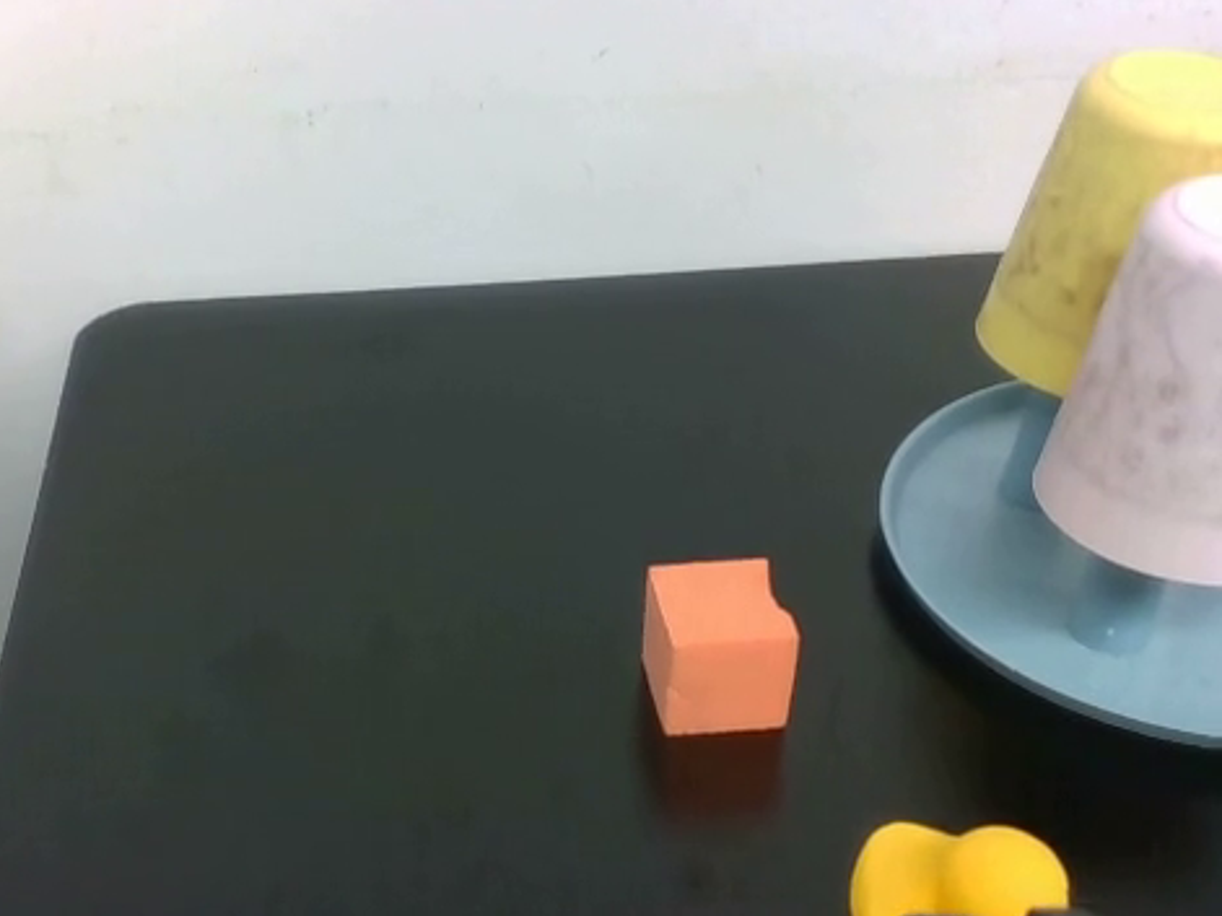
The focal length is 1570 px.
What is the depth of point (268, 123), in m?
0.678
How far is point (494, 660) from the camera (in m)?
0.516
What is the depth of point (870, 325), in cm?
67.6
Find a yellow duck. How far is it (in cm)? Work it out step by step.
Location: (994, 873)
Endpoints: (849, 896), (1062, 868)
Size in the image = sqrt((1062 - 849)^2 + (896 - 868)^2) = 215 px
Physical size ≈ 5.4 cm
Depth = focal length * physical size / size in the image = 1570 * 5.4 / 215 = 39.4 cm
